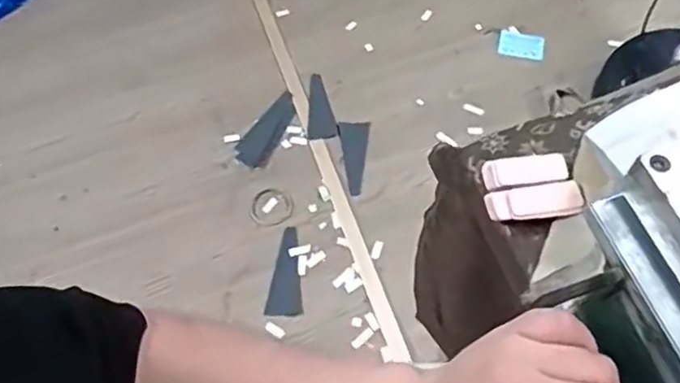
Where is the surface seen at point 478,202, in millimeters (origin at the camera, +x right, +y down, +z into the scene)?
(105, 8, 477)

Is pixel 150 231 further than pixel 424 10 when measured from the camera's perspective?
No

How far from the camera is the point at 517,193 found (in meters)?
0.454

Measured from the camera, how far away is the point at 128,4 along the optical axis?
160.9 cm

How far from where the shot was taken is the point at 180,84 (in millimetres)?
1507

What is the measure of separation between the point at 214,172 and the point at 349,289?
397 millimetres

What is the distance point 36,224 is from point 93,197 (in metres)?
0.123

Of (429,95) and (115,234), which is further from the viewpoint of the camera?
(429,95)

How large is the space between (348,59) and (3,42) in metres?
0.818

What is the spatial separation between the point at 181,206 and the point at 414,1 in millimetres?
770

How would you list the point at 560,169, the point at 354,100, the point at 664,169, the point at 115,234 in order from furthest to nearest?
the point at 354,100
the point at 115,234
the point at 560,169
the point at 664,169

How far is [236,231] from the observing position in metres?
1.300

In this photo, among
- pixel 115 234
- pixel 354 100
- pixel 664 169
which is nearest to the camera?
pixel 664 169

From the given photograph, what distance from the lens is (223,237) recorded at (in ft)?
4.230

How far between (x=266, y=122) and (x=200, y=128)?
153mm

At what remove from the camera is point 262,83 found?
1449 mm

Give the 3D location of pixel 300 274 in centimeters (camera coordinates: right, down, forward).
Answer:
(-7.8, 16.2, 125.6)

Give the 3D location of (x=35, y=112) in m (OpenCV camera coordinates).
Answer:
(-0.706, -0.184, 1.475)

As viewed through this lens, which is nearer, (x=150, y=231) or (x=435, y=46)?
(x=150, y=231)

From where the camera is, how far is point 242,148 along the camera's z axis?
1.393 metres

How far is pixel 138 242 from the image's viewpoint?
1280 mm

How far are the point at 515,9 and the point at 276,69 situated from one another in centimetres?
58.9

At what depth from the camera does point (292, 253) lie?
4.164ft
